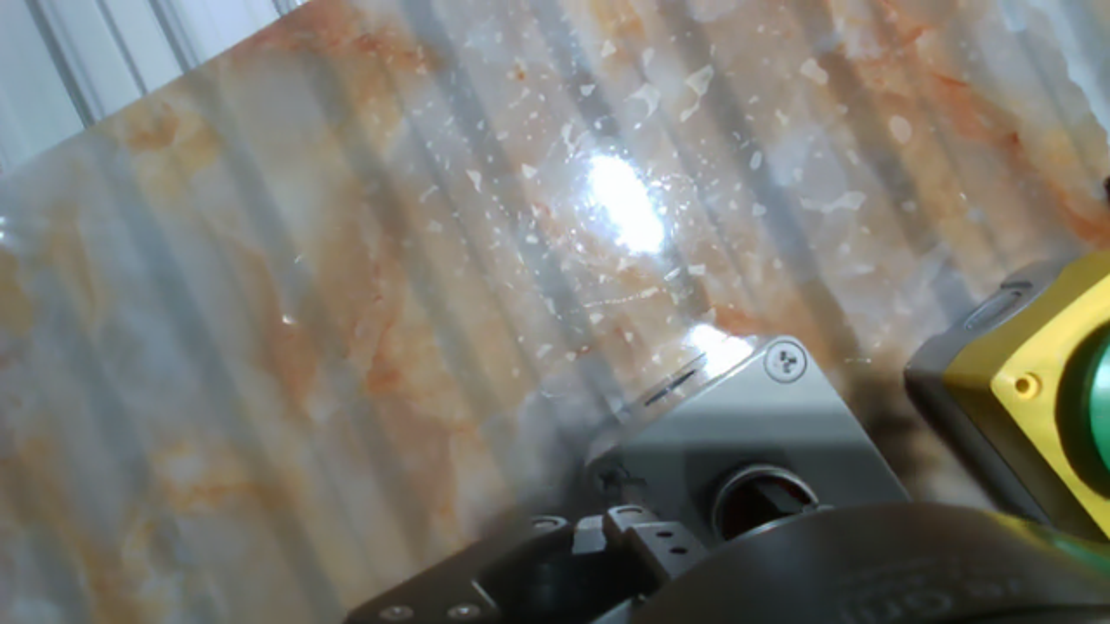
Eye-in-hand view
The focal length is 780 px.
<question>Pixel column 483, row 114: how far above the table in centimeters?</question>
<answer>0.0</answer>
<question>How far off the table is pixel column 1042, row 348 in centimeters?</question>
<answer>6.7</answer>
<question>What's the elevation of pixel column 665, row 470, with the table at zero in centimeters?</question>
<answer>8.5</answer>
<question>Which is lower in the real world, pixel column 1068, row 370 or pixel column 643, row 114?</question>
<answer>pixel column 643, row 114</answer>
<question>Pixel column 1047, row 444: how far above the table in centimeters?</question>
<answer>6.6</answer>
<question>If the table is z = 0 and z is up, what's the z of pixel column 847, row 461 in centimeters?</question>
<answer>8.4</answer>
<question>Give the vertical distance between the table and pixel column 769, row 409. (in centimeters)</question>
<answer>8.5</answer>
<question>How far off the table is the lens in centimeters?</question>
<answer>30.7</answer>
